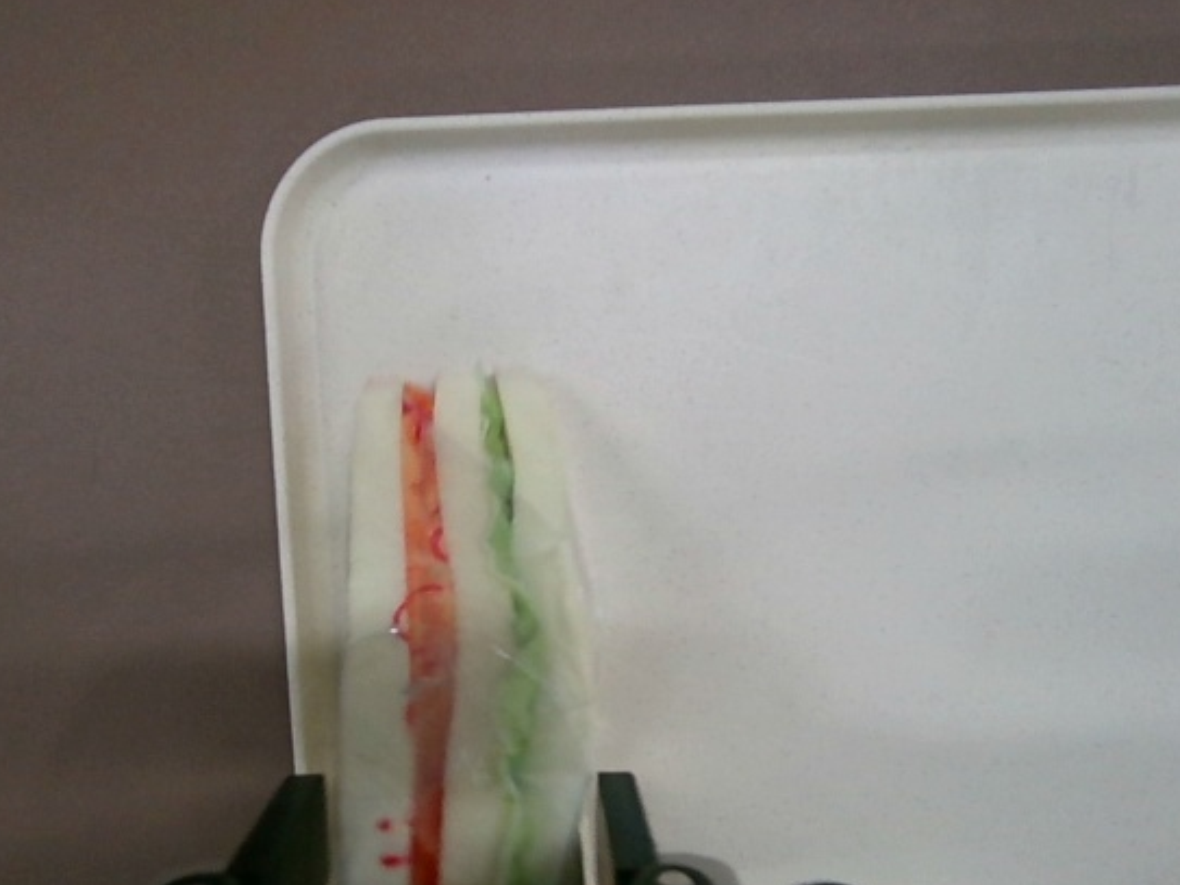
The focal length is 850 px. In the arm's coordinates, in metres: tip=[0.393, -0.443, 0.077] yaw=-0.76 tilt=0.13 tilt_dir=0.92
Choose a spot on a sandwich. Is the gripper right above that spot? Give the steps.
Sandwich: at (461, 712)
Where the gripper would land: (508, 794)
Gap right in the picture ≈ -0.010 m
Gap up in the picture ≈ 0.014 m
Picture right, in the arm's axes = (cos(yaw), sin(yaw)) = (cos(-0.76), sin(-0.76)) = (0.725, -0.689)
Picture up, in the arm's axes = (-sin(yaw), cos(yaw)) = (0.689, 0.725)
Move = gap right × picture right + gap up × picture up = -0.010 × (0.725, -0.689) + 0.014 × (0.689, 0.725) = (0.002, 0.017) m
Target = tip + move = (0.393, -0.443) + (0.002, 0.017) = (0.395, -0.426) m
Length of the move = √(0.002² + 0.017²) = 0.017 m
Lined up (within 0.02 m)? 0.017 < 0.02, so yes
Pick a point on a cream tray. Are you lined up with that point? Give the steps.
Cream tray: at (913, 427)
Where the gripper would land: (508, 794)
Gap right in the picture ≈ 0.106 m
Gap up in the picture ≈ 0.074 m
Picture right, in the arm's axes = (cos(yaw), sin(yaw)) = (cos(-0.76), sin(-0.76)) = (0.725, -0.689)
Picture up, in the arm's axes = (-sin(yaw), cos(yaw)) = (0.689, 0.725)
Move = gap right × picture right + gap up × picture up = 0.106 × (0.725, -0.689) + 0.074 × (0.689, 0.725) = (0.128, -0.019) m
Target = tip + move = (0.393, -0.443) + (0.128, -0.019) = (0.521, -0.462) m
Length of the move = √(0.128² + (-0.019)²) = 0.129 m
Lined up (within 0.02 m)? 0.129 ≥ 0.02, so no
